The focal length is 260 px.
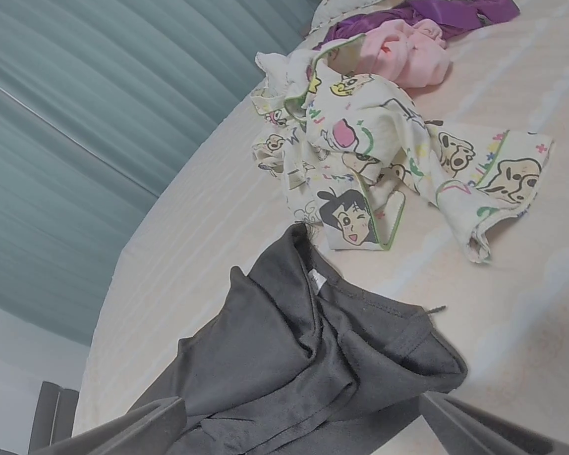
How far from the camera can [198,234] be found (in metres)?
0.491

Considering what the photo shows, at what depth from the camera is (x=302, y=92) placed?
0.251 m

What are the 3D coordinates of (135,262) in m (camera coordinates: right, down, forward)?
(-0.530, 0.108, 0.838)

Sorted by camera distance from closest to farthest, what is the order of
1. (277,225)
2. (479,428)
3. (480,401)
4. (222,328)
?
1. (479,428)
2. (480,401)
3. (222,328)
4. (277,225)

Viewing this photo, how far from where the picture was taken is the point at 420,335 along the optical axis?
12.1 centimetres

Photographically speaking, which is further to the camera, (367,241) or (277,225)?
(277,225)

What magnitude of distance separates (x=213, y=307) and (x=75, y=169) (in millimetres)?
1659

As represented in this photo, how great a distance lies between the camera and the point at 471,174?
165 millimetres

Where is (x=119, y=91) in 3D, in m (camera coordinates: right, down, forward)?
(-0.918, -0.793, 1.253)

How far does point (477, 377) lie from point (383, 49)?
1.007 feet

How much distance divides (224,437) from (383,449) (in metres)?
0.120

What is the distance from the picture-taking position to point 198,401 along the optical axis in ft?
0.631

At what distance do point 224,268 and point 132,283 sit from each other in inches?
21.14

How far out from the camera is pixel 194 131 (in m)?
1.494

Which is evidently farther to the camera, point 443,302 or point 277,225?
point 277,225

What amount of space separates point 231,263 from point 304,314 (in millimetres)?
178

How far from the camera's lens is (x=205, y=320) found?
0.981 feet

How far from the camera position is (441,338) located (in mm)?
116

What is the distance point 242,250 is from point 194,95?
1.419 metres

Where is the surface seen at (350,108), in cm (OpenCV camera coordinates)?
(4.9, -9.2, 18.7)

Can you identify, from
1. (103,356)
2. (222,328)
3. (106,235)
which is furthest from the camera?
(106,235)

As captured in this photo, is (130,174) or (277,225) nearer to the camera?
(277,225)

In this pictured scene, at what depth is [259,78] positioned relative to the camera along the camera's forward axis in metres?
1.468
